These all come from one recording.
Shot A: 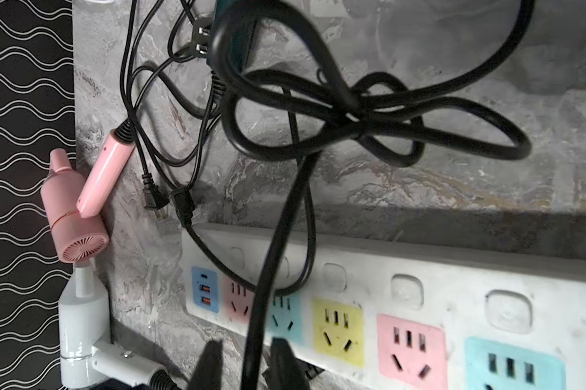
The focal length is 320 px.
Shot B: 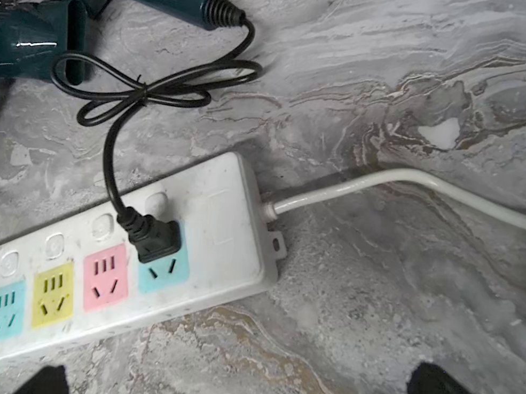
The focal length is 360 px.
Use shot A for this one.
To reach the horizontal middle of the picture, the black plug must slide right.
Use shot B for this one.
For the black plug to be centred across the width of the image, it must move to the right.
